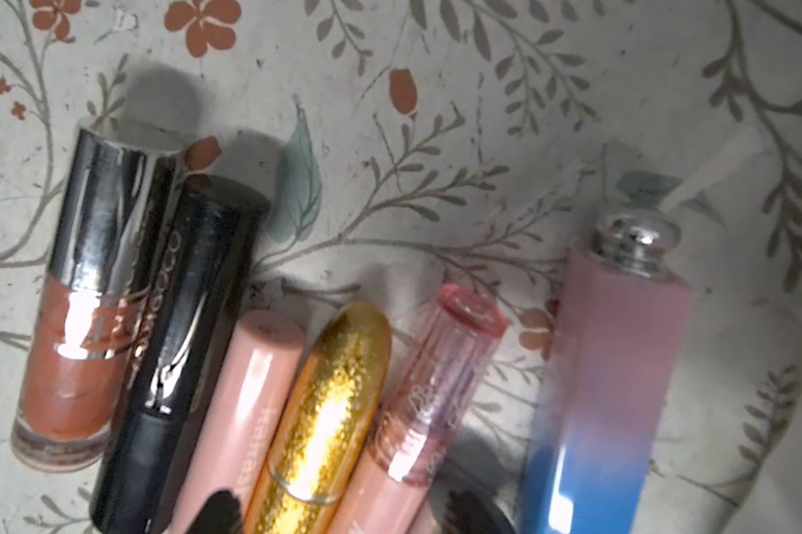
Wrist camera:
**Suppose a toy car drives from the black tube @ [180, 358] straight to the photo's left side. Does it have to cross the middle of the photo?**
no

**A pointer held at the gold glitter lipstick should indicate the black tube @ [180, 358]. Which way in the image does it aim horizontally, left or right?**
left

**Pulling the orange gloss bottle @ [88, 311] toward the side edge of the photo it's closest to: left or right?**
left

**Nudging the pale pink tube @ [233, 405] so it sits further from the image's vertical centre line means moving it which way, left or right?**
left

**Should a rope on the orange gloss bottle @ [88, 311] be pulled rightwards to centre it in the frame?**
yes

